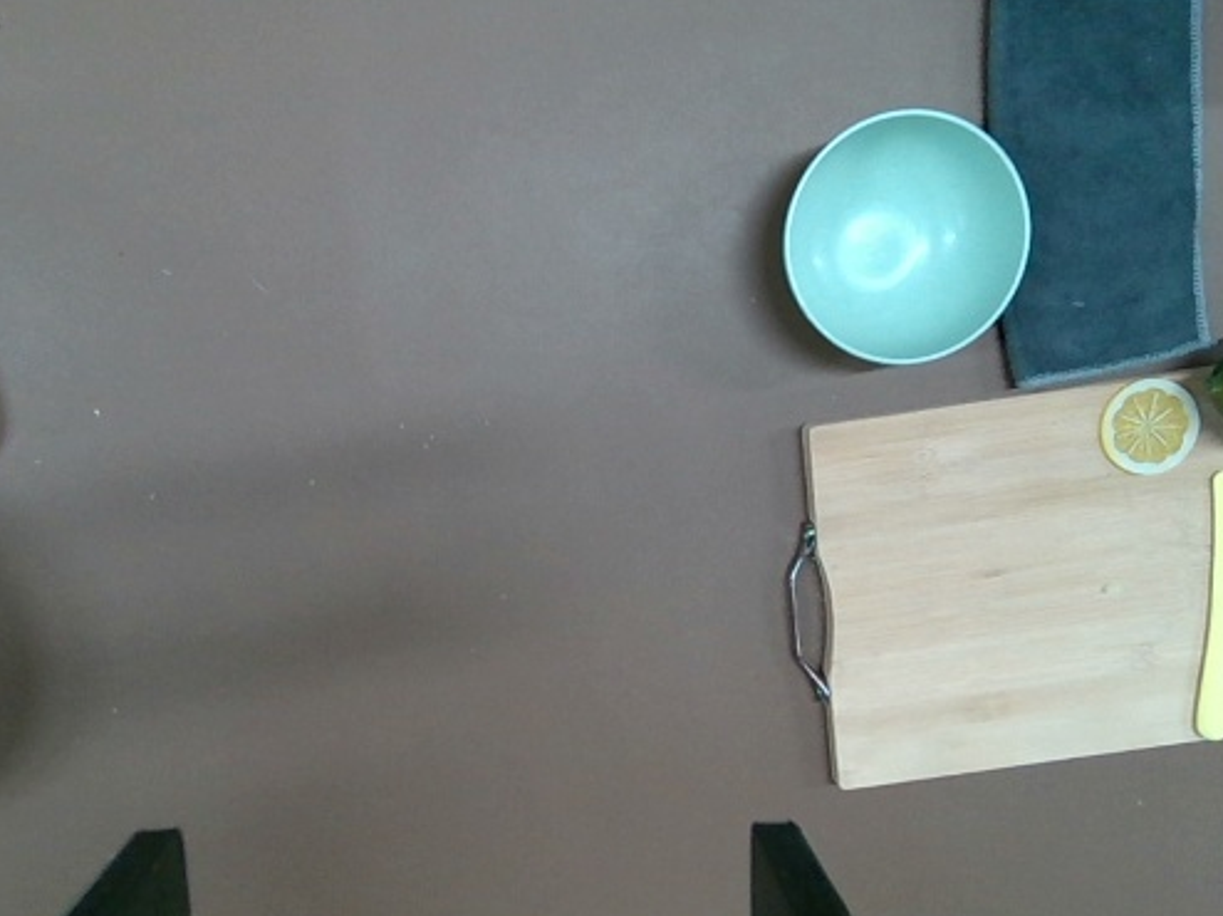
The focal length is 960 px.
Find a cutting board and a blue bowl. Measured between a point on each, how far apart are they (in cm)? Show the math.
Cutting board: pixel (1016, 580), depth ≈ 58.9 cm
Blue bowl: pixel (907, 233), depth ≈ 55.4 cm
Difference in the image plane ≈ 22.0 cm
Depth difference = 58.9 − 55.4 = 3.5 cm
Total distance = √(difference in the image plane² + depth difference²) = √(22.0² + 3.5²) = 22.3 cm
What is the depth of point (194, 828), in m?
0.622
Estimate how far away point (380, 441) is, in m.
0.581
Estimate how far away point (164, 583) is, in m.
0.594
